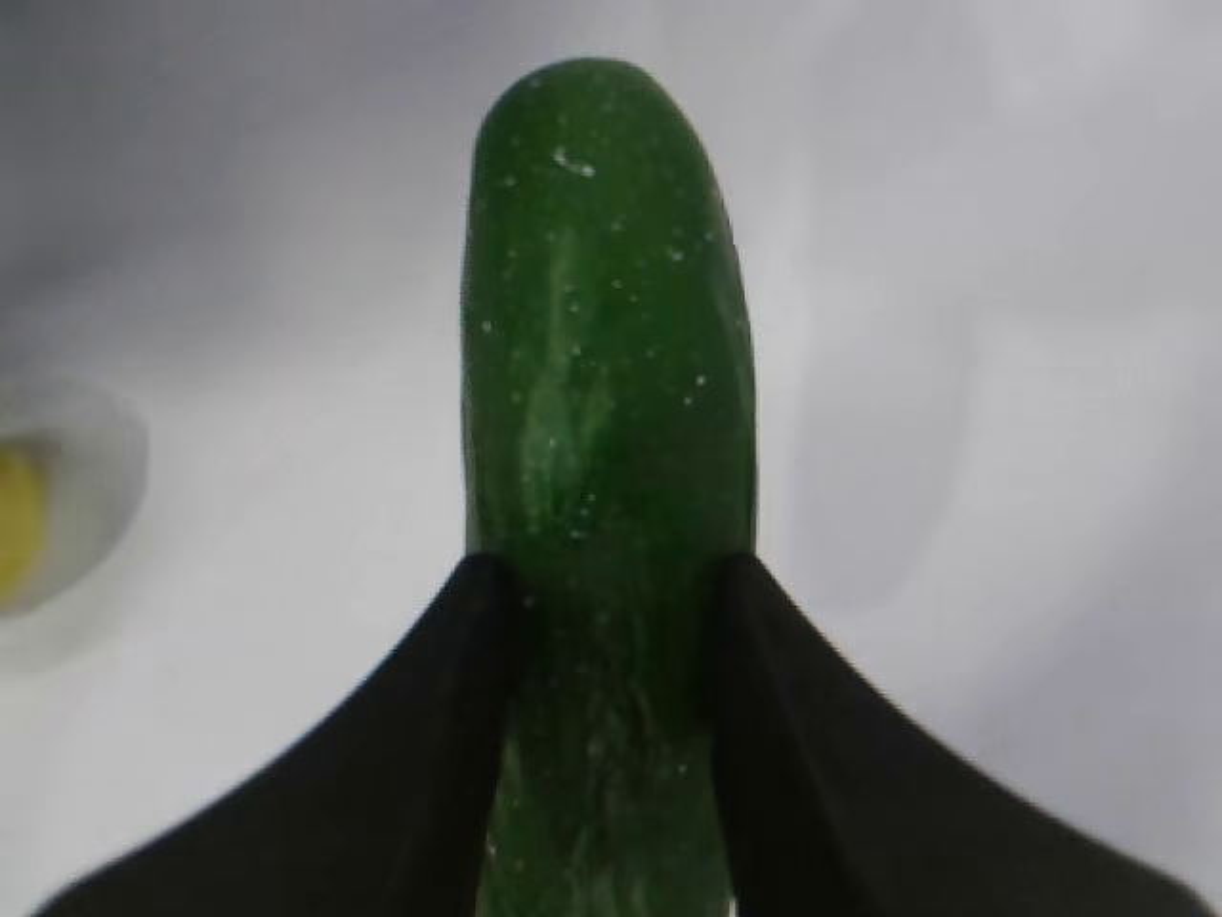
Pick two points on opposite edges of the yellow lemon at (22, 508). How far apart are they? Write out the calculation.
Real size ≈ 3.6 cm
Edges: (22, 451), (22, 583)
Size in the image = 583 − 451 = 132 px
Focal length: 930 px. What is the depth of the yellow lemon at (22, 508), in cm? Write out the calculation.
Distance from the camera = focal length × real size / size in the image = 930 × 3.6 / 132 = 25.4 cm
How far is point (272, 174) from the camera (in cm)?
24.8
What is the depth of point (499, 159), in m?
0.118
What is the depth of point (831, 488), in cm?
28.9
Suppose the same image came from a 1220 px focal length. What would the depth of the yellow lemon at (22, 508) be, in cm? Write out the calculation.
Distance from the camera = focal length × real size / size in the image = 1220 × 3.6 / 132 = 33.3 cm
